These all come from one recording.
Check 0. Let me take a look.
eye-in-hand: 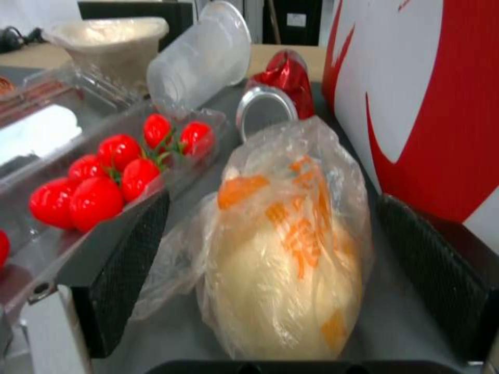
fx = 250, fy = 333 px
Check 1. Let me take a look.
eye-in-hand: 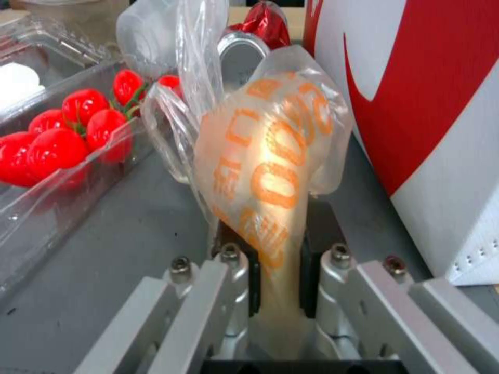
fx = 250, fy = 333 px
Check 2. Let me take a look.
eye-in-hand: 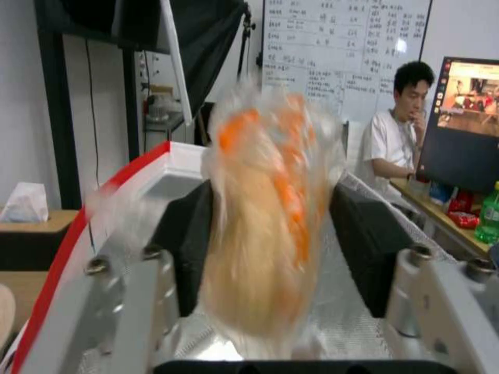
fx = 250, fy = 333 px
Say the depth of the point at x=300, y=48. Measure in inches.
87.5
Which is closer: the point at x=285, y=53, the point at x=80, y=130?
point at x=80, y=130
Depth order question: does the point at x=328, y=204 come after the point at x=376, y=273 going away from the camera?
yes
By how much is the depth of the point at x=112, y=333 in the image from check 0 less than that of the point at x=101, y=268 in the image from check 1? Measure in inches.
2.0
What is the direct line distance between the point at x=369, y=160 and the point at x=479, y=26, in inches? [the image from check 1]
3.2
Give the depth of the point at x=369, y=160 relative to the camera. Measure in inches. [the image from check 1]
6.5
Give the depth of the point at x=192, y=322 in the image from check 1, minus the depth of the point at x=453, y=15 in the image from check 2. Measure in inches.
-84.6
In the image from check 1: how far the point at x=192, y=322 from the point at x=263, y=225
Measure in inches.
1.5
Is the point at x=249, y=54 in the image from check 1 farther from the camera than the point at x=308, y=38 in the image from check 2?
no
